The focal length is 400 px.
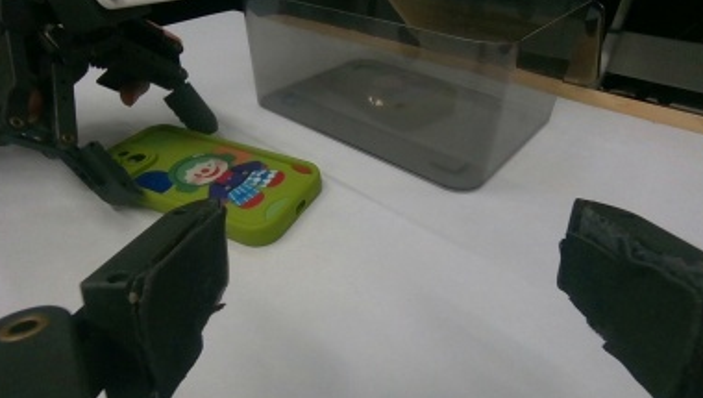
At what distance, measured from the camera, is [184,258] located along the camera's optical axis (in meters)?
0.072

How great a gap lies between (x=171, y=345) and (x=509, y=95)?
22.4cm

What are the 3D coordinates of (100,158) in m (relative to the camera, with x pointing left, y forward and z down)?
(0.140, 0.224, -0.023)

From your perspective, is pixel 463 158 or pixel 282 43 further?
pixel 282 43

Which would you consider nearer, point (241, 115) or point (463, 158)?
point (463, 158)

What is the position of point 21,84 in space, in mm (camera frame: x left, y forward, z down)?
(169, 205, -59)

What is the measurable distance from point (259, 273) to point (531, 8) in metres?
0.310

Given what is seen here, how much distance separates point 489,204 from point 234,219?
0.159 meters

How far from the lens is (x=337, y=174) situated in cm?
28.4

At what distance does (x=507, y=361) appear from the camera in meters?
0.174

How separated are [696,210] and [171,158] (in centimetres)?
34.9

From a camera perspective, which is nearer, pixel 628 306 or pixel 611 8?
pixel 628 306

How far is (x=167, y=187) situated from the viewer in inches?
9.95

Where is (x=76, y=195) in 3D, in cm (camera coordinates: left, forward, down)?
(18.2, 26.6, -0.2)

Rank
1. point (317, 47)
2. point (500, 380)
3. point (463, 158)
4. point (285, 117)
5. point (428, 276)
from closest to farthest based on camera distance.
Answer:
point (500, 380) < point (428, 276) < point (463, 158) < point (317, 47) < point (285, 117)

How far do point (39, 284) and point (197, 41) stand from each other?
0.406 m

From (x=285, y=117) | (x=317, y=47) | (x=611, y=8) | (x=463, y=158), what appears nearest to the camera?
(x=463, y=158)

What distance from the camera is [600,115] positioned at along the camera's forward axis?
360mm

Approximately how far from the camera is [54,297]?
0.659 feet

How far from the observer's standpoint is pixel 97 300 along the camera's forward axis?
0.197 ft

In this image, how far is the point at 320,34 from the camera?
0.277 meters

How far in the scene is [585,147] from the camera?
0.316 metres

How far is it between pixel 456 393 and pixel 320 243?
105 mm
